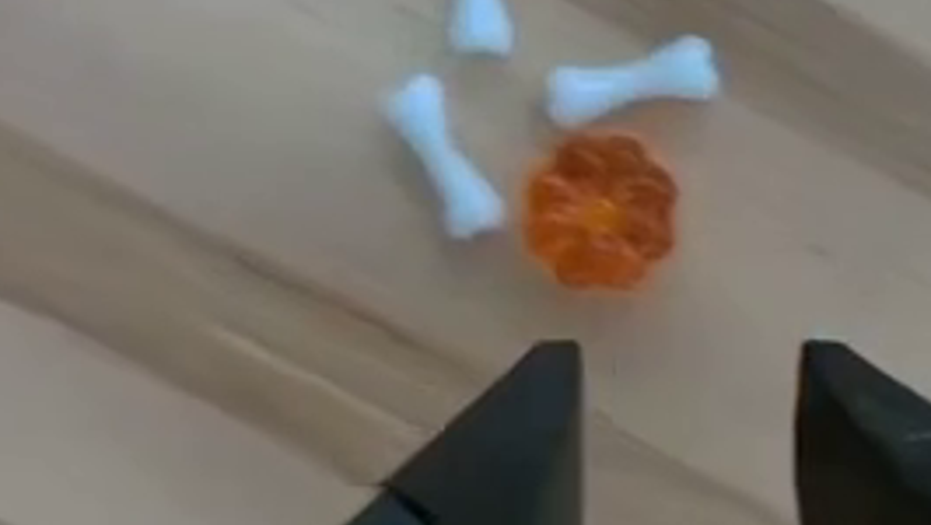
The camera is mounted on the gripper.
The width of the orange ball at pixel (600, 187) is 0.02 meters.
